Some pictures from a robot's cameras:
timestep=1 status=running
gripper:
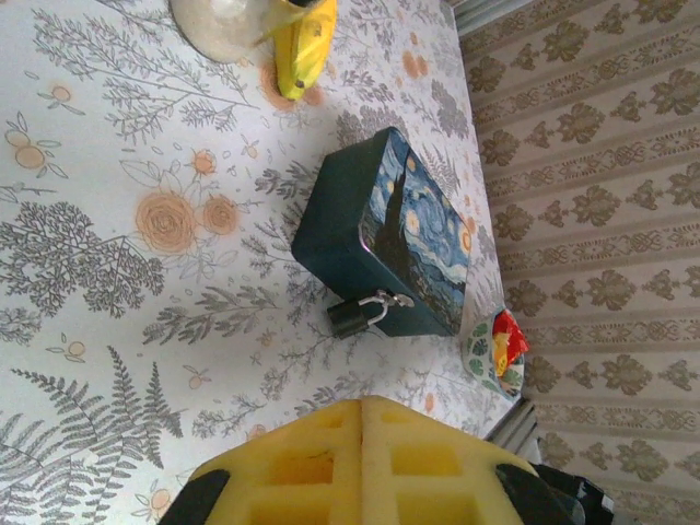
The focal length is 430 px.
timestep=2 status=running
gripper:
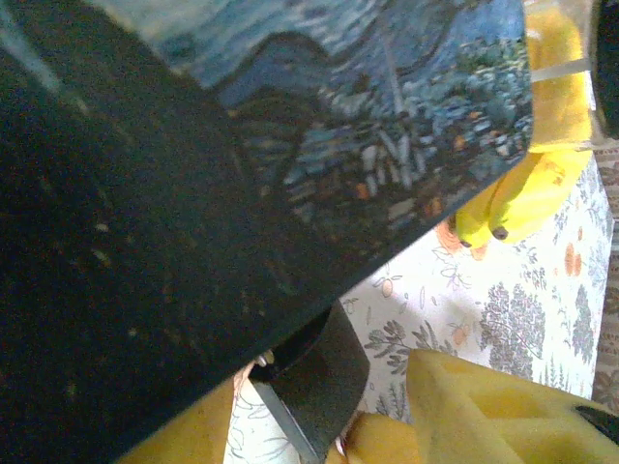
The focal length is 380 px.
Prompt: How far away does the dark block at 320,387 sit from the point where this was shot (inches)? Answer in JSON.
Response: {"result_in": 3.7}

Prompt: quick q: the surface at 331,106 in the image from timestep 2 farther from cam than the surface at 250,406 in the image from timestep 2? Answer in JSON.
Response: {"result": false}

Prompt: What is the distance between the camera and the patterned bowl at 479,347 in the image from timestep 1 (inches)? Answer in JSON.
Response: {"result_in": 21.4}

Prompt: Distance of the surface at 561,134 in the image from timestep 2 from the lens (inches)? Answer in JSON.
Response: {"result_in": 5.9}

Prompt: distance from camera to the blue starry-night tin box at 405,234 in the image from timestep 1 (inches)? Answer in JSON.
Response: {"result_in": 14.2}

